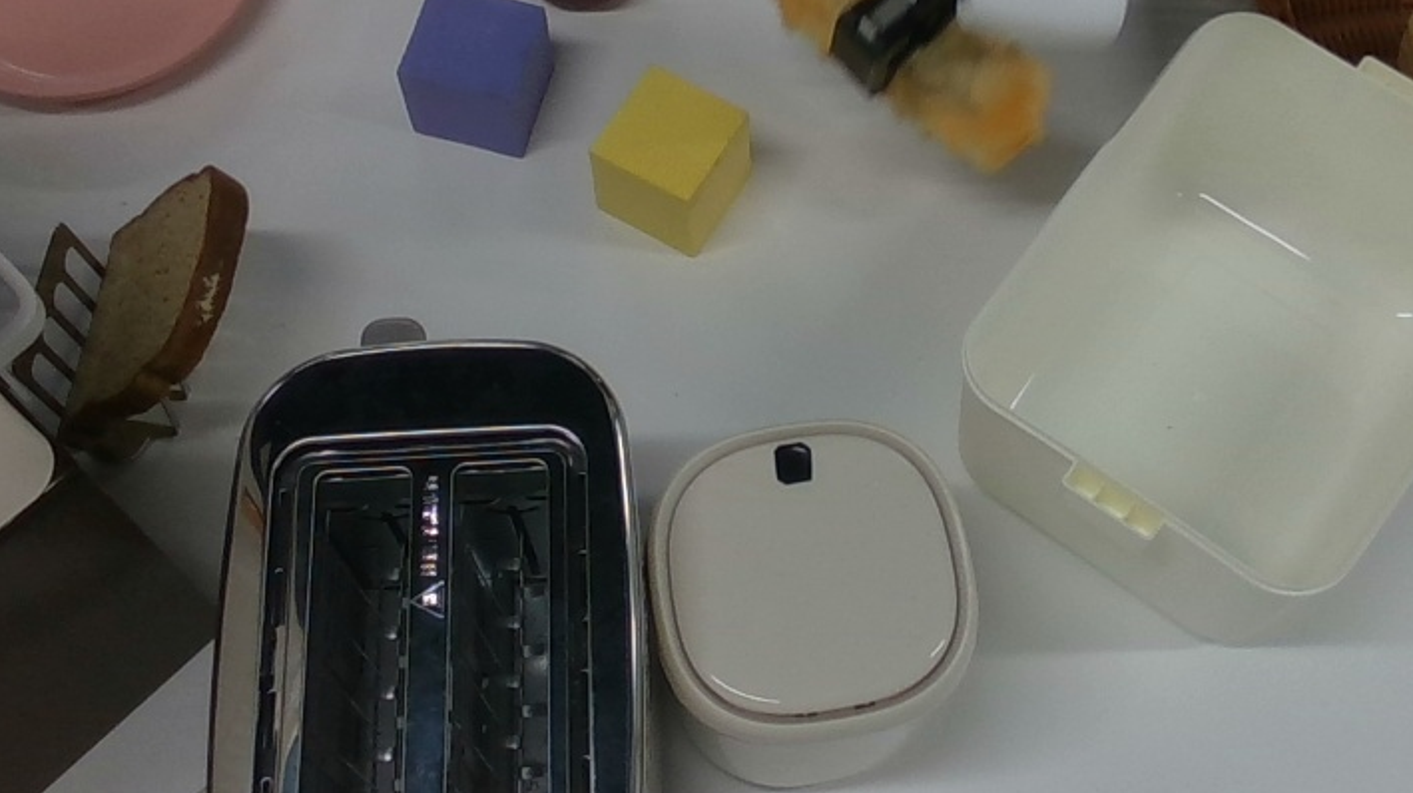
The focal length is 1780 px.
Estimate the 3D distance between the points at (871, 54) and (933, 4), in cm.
3.6
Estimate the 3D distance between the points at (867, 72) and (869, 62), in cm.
1.4
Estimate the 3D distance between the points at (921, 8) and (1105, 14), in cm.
11.8
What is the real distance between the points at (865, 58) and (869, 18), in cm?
2.2
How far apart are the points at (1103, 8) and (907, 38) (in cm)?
15.4
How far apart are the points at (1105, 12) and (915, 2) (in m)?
0.125
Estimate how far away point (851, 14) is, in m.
0.771
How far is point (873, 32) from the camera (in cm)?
77.1
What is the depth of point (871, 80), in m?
0.819
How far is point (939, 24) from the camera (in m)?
0.801
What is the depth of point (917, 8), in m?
0.775
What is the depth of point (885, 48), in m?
0.770
